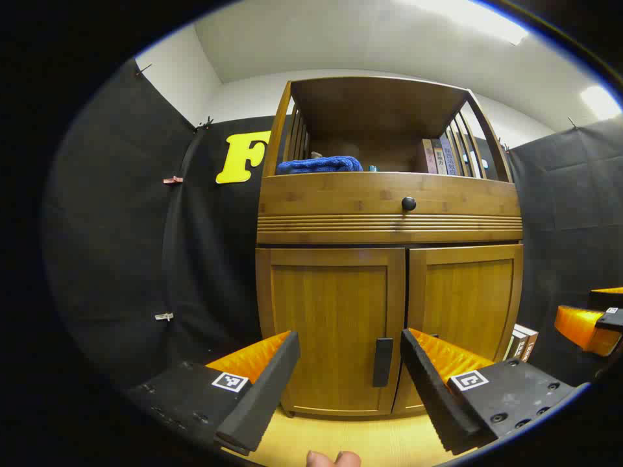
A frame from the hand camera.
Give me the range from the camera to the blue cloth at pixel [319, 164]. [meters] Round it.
0.44m
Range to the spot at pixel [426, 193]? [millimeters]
339mm
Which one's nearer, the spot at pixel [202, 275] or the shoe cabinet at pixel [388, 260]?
the shoe cabinet at pixel [388, 260]
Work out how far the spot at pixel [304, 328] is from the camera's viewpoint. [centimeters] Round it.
36cm
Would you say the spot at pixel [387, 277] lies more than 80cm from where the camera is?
no
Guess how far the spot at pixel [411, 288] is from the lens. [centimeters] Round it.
33cm
